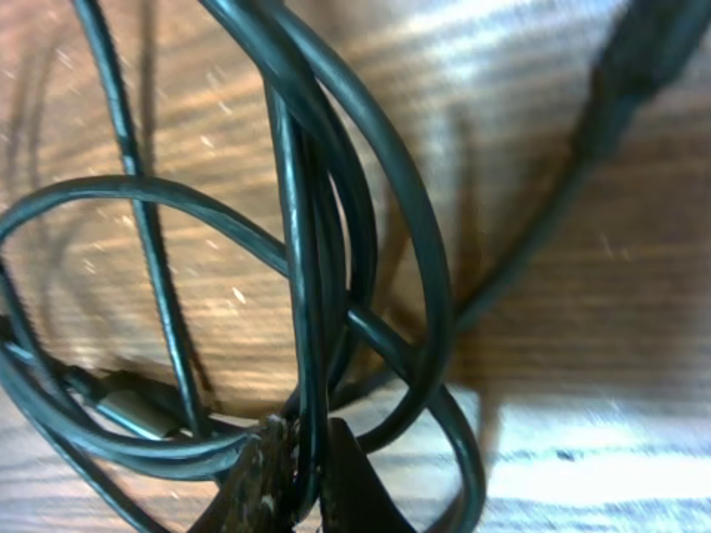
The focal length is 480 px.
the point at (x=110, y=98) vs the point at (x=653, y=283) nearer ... the point at (x=653, y=283)
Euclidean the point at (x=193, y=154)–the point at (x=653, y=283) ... 3.9 inches
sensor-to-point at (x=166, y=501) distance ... 6.2 inches
